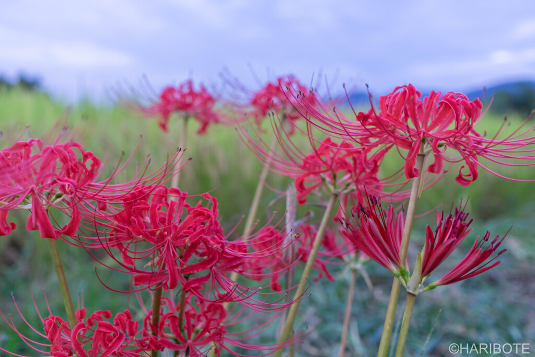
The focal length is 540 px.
Q1. Tell me: the pink flower in background located at column 184, row 105 or the spider lily in bloom located at column 434, row 250, which is nearer the camera?
(A) the spider lily in bloom
(B) the pink flower in background
A1. (A)

Q2. Find the distance between the red spider lily flower located at column 324, row 166 and the spider lily in bloom located at column 434, row 250.
(A) 14.1 centimeters
(B) 6.5 centimeters
(C) 30.7 centimeters
A2. (A)

Q3. Could you estimate how far the red spider lily flower located at column 324, row 166 is from the camera?
(A) 38.0 centimeters
(B) 53.2 centimeters
A3. (B)

Q4. Please identify which of the red spider lily located at column 175, row 244 and the green flower stem located at column 258, row 191 is nearest the camera.
(A) the green flower stem
(B) the red spider lily
A4. (B)

Q5. Find the real distance, not the image one, between the pink flower in background located at column 184, row 105 and the spot at pixel column 11, row 282.
(A) 39.1 centimeters
(B) 69.1 centimeters
A5. (B)

Q6. Next: the spot at pixel column 77, row 194 or the spot at pixel column 11, row 282, which is closer to the camera?
(A) the spot at pixel column 77, row 194
(B) the spot at pixel column 11, row 282
A6. (A)

